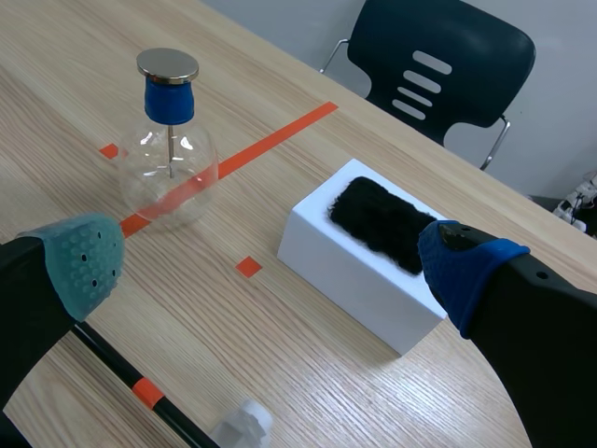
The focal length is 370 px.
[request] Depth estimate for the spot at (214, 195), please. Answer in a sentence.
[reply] In camera coordinates, the spot at (214, 195) has a depth of 15.1 in.
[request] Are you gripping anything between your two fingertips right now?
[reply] No, your fingers are wide apart with nothing gripped between them.
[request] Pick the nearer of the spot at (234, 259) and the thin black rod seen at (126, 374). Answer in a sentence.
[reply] When the spot at (234, 259) and the thin black rod seen at (126, 374) are compared by distance to the camera, the closer is the thin black rod seen at (126, 374).
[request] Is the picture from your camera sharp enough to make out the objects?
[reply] Yes, the image is fairly clear and well lit, with some glare on the tabletop.
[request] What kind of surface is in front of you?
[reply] A light wood-grain tabletop
